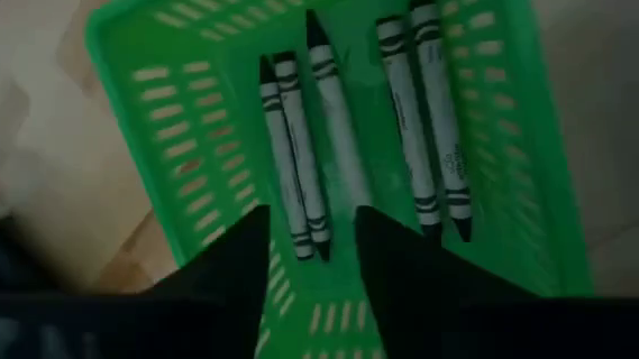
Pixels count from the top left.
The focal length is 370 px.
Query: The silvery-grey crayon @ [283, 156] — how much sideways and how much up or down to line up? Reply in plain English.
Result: 1.0 cm left and 0.5 cm up to line up with the silvery-grey crayon @ [283, 156].
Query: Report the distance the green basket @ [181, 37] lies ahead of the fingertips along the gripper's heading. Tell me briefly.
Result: The green basket is 4.2 cm ahead.
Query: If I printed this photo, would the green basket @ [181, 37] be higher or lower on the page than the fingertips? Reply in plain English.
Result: The green basket @ [181, 37] is higher in the photo.
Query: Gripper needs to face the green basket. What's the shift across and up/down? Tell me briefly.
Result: I'd say 4.7 cm left and 5.2 cm up.
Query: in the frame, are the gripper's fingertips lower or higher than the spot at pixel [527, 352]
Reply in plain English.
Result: In the frame, the gripper's fingertips appear higher than the spot at pixel [527, 352].
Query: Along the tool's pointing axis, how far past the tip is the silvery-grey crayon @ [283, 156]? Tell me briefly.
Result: Estimated 4.7 cm.
